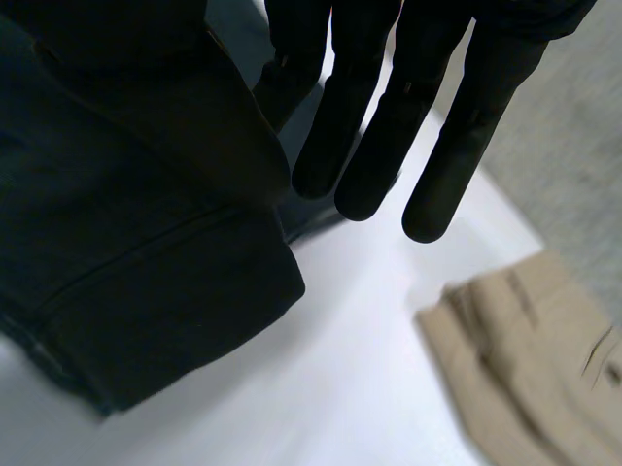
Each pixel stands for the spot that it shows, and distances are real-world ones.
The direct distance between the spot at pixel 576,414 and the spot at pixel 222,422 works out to 27.4 centimeters.
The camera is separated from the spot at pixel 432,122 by 63.2 centimeters.
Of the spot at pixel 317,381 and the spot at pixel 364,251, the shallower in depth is the spot at pixel 317,381.
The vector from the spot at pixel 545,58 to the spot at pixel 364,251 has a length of 47.0 centimeters.
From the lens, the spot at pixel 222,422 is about 18.2 centimeters away.
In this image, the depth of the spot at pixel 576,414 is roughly 29.0 centimeters.
